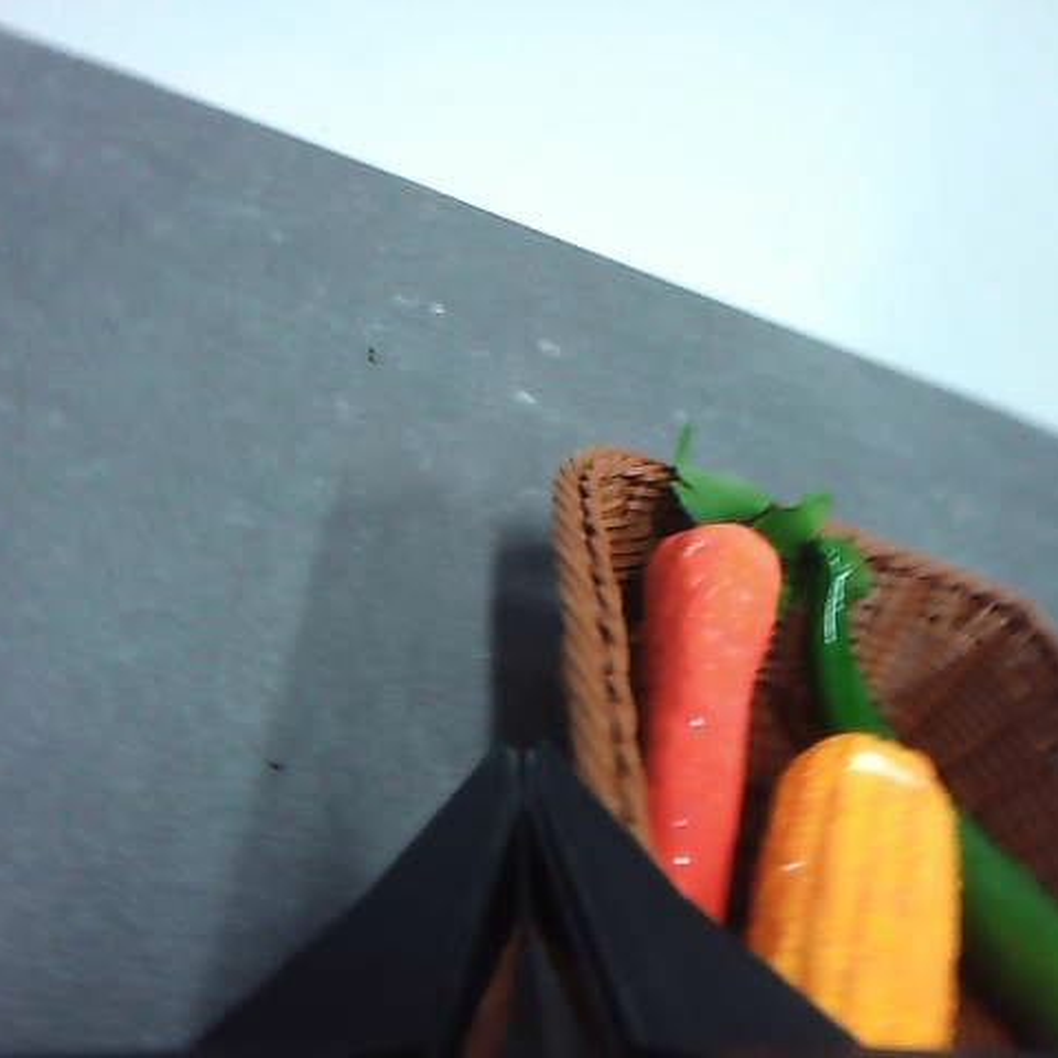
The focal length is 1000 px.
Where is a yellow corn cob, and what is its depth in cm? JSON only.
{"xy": [860, 882], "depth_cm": 22.7}
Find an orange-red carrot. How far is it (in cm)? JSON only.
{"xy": [706, 660], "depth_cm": 27.8}
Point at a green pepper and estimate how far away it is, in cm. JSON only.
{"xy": [1037, 951], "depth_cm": 26.1}
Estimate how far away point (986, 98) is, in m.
0.677
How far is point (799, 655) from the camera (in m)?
0.342
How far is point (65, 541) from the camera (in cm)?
29.5
